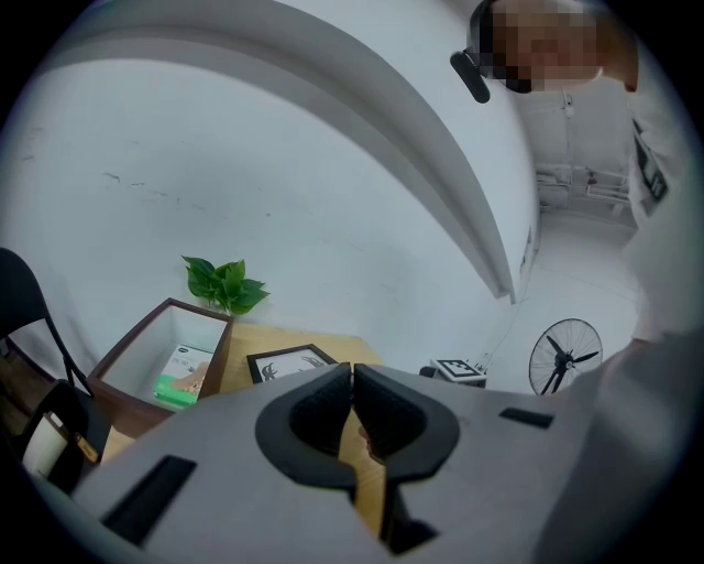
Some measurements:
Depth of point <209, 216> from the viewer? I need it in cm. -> 31.2 centimetres.
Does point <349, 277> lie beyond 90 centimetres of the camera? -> No.
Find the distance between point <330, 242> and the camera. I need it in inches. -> 19.0 inches.
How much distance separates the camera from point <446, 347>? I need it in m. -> 1.133 metres.
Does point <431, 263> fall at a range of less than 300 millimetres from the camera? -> No.
